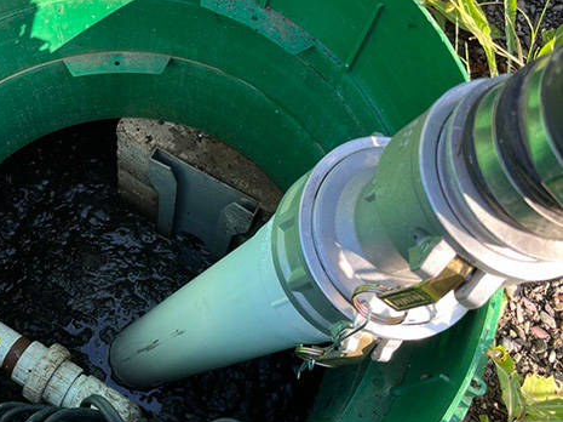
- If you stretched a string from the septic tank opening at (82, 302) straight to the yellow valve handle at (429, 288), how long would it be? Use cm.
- Estimated: 68.7 centimeters.
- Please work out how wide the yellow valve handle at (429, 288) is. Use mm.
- It measures about 18 millimeters.
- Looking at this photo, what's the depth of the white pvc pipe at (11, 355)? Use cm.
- The camera is 115.9 centimeters from the white pvc pipe at (11, 355).
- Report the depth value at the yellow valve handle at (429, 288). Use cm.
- The depth is 71.7 centimeters.
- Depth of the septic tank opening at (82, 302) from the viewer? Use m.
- About 1.322 meters from the camera.
